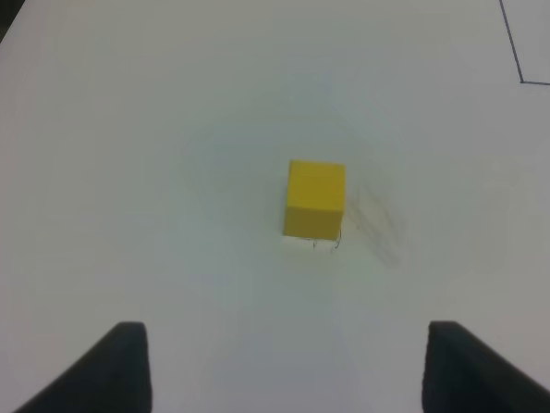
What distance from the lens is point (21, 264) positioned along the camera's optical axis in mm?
382

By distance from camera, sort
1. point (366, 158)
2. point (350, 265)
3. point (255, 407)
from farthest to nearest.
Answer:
point (366, 158) > point (350, 265) > point (255, 407)

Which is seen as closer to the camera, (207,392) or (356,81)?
(207,392)

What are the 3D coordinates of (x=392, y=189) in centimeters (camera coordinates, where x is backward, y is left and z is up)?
(-42.5, -8.9, 1.3)

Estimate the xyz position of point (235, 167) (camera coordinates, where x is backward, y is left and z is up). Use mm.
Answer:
(-432, 31, 30)

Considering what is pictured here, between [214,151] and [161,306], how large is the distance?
0.433 feet

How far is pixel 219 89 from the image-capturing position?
47.6cm

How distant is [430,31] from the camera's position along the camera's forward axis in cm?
52.4

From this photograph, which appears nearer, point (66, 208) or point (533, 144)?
point (66, 208)

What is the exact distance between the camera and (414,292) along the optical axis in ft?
1.246

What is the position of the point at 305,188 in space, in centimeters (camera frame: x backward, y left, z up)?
(-37.4, -2.0, 1.2)

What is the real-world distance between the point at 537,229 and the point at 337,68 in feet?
0.685

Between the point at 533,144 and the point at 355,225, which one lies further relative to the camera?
the point at 533,144

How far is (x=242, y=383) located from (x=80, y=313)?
0.114m

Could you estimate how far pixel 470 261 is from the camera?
1.293ft

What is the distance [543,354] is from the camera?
359mm

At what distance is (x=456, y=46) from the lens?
51.3 cm

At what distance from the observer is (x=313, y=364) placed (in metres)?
0.351

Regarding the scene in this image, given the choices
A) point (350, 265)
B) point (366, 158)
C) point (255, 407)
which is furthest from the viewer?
point (366, 158)

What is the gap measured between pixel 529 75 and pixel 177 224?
33.2cm

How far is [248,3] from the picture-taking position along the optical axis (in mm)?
538

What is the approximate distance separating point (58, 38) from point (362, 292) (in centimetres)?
34.9

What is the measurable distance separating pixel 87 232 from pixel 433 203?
251 mm
